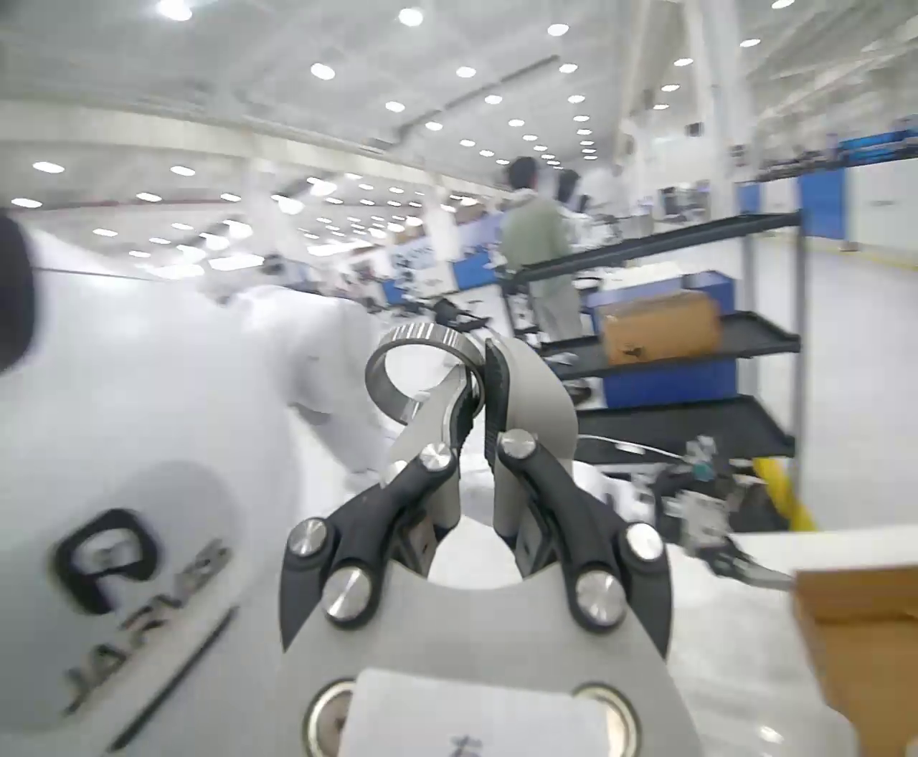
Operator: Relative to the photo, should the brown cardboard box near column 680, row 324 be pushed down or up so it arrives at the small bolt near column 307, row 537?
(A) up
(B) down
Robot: (B) down
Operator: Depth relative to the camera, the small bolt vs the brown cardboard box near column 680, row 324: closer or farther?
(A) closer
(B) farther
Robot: (A) closer
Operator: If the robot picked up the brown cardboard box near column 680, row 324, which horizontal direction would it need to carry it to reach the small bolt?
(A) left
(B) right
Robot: (A) left
